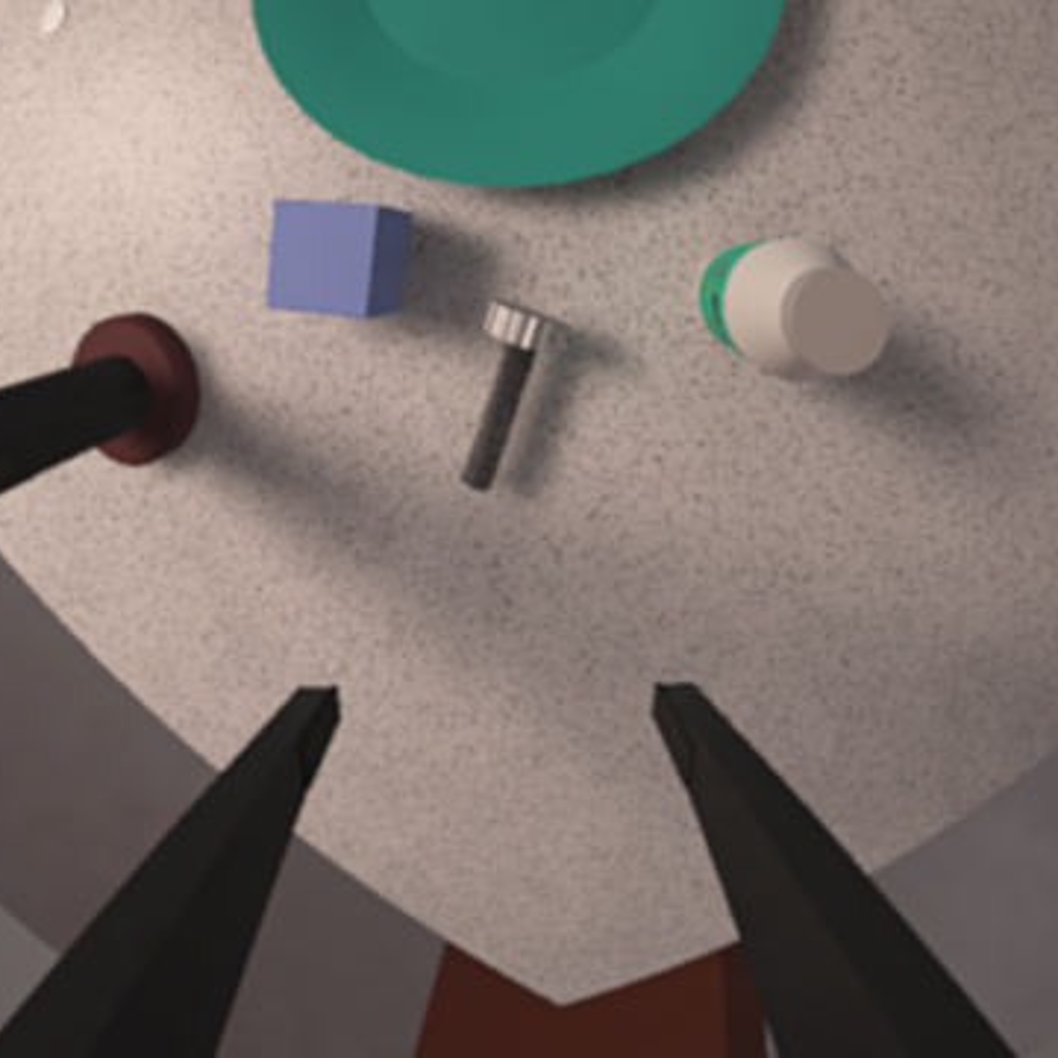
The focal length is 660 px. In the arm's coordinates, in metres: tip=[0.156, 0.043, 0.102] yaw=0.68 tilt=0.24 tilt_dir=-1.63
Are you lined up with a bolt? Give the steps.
Bolt: at (509, 383)
Going straight down, the gripper lands at: (560, 450)
Error right in the image ≈ -0.021 m
Error up in the image ≈ 0.038 m
Image right, in the arm's axes = (cos(yaw), sin(yaw)) = (cos(0.68), sin(0.68)) = (0.778, 0.629)
Image up, in the arm's axes = (-sin(yaw), cos(yaw)) = (-0.629, 0.778)
Move = error right × image right + error up × image up = -0.021 × (0.778, 0.629) + 0.038 × (-0.629, 0.778) = (-0.040, 0.016) m
Goal = tip + move = (0.156, 0.043) + (-0.040, 0.016) = (0.116, 0.059) m
Distance to move = √((-0.040)² + 0.016²) = 0.043 m
Lined up (within 0.02 m)? 0.043 ≥ 0.02, so no
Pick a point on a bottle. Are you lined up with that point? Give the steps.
Bottle: at (812, 310)
Going straight down, the gripper lands at: (560, 450)
Error right in the image ≈ 0.077 m
Error up in the image ≈ 0.081 m
Image right, in the arm's axes = (cos(yaw), sin(yaw)) = (cos(0.68), sin(0.68)) = (0.778, 0.629)
Image up, in the arm's axes = (-sin(yaw), cos(yaw)) = (-0.629, 0.778)
Move = error right × image right + error up × image up = 0.077 × (0.778, 0.629) + 0.081 × (-0.629, 0.778) = (0.009, 0.111) m
Goal = tip + move = (0.156, 0.043) + (0.009, 0.111) = (0.165, 0.154) m
Distance to move = √(0.009² + 0.111²) = 0.111 m
Lined up (within 0.02 m)? 0.111 ≥ 0.02, so no
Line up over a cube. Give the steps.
Cube: at (336, 257)
Going straight down, the gripper lands at: (560, 450)
Error right in the image ≈ -0.090 m
Error up in the image ≈ 0.097 m
Image right, in the arm's axes = (cos(yaw), sin(yaw)) = (cos(0.68), sin(0.68)) = (0.778, 0.629)
Image up, in the arm's axes = (-sin(yaw), cos(yaw)) = (-0.629, 0.778)
Move = error right × image right + error up × image up = -0.090 × (0.778, 0.629) + 0.097 × (-0.629, 0.778) = (-0.131, 0.019) m
Goal = tip + move = (0.156, 0.043) + (-0.131, 0.019) = (0.025, 0.062) m
Distance to move = √((-0.131)² + 0.019²) = 0.132 m
Already lined up (within 0.02 m)? 0.132 ≥ 0.02, so no
